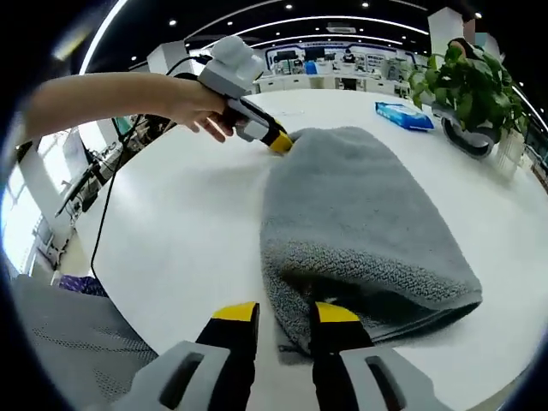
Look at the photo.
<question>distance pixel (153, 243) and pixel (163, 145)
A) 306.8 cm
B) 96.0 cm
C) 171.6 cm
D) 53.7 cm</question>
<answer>D</answer>
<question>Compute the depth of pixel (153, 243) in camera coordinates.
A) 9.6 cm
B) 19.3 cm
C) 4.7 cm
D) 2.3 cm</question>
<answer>B</answer>
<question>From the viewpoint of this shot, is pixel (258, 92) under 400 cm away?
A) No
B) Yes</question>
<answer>B</answer>
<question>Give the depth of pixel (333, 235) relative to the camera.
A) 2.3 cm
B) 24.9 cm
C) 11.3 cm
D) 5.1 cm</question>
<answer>C</answer>
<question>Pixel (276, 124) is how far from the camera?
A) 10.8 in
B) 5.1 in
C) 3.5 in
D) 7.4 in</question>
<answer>A</answer>
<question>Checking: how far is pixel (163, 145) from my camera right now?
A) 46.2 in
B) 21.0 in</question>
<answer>B</answer>
